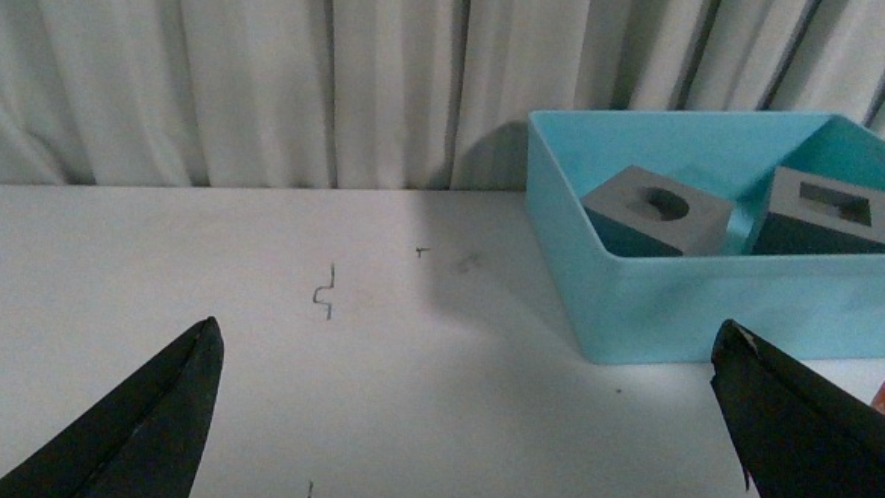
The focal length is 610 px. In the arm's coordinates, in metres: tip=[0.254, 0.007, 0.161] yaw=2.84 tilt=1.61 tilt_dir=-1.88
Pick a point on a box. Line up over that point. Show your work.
Box: at (643, 312)
Where the gripper would land: below the picture
Offset right in the picture ≈ 0.165 m
Offset up in the picture ≈ 0.242 m
Picture right, in the arm's axes = (cos(yaw), sin(yaw)) = (cos(2.84), sin(2.84)) = (-0.955, 0.297)
Picture up, in the arm's axes = (-sin(yaw), cos(yaw)) = (-0.297, -0.955)
Move = offset right × picture right + offset up × picture up = 0.165 × (-0.955, 0.297) + 0.242 × (-0.297, -0.955) = (-0.229, -0.182) m
Goal = tip + move = (0.254, 0.007) + (-0.229, -0.182) = (0.025, -0.175) m
Distance to move = √((-0.229)² + (-0.182)²) = 0.293 m
Lined up before moving (within 0.02 m)? 0.293 ≥ 0.02, so no
